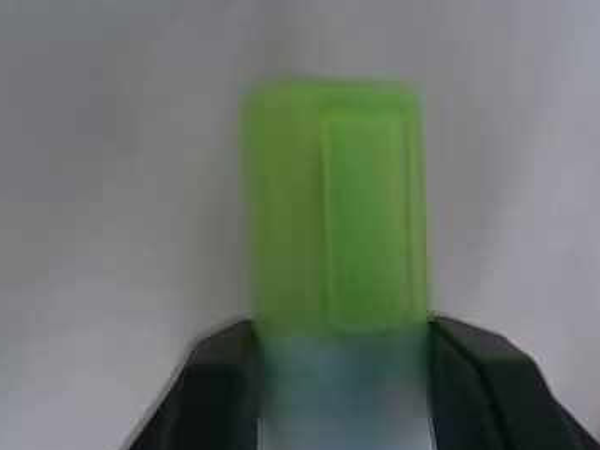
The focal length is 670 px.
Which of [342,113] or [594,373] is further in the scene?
[594,373]

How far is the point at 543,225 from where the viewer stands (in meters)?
0.125

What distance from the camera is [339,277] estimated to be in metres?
0.083

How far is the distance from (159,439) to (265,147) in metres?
0.040

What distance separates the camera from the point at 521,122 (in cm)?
12.7

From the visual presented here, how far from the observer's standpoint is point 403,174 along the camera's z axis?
8.5 centimetres

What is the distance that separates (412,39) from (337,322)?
0.204 ft

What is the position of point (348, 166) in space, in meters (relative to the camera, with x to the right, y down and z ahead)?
(0.006, -0.007, 0.083)

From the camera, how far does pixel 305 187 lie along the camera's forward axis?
0.084 meters

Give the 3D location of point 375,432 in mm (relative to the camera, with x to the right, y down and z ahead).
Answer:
(10, 28, 86)

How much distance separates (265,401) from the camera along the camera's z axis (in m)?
0.085

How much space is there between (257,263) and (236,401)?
0.031 metres

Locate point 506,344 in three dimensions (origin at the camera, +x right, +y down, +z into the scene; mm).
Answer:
(24, 14, 76)

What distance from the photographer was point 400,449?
87 millimetres

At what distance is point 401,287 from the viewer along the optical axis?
0.086 m

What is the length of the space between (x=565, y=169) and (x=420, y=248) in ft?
0.180

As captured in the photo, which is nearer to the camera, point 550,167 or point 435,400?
point 435,400

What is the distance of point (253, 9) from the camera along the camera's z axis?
11.6cm
